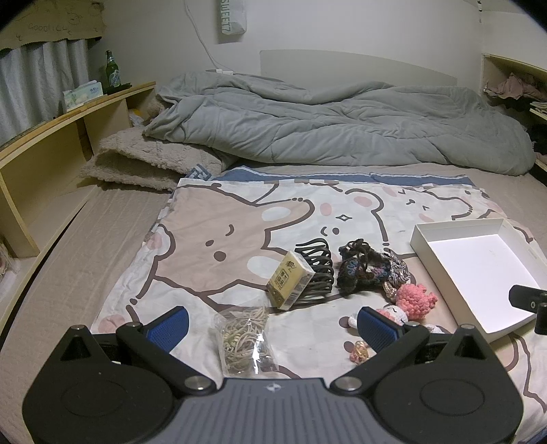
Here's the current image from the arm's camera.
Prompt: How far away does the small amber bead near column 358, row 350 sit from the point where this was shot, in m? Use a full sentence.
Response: The estimated depth of the small amber bead near column 358, row 350 from the camera is 0.303 meters.

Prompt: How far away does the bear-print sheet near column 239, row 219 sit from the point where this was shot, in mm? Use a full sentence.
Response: The bear-print sheet near column 239, row 219 lies at roughly 575 millimeters from the camera.

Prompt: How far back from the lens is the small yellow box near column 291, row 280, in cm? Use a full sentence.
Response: The small yellow box near column 291, row 280 appears at a camera distance of 36.5 centimeters.

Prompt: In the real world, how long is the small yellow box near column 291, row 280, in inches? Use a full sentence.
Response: End to end, the small yellow box near column 291, row 280 spans about 3.5 inches.

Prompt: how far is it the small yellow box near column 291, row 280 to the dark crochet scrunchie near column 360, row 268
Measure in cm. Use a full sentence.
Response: The dark crochet scrunchie near column 360, row 268 lies at a distance from the small yellow box near column 291, row 280 of about 11.5 centimeters.

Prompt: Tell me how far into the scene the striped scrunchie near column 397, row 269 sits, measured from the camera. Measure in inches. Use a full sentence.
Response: The depth of the striped scrunchie near column 397, row 269 is 15.1 inches.

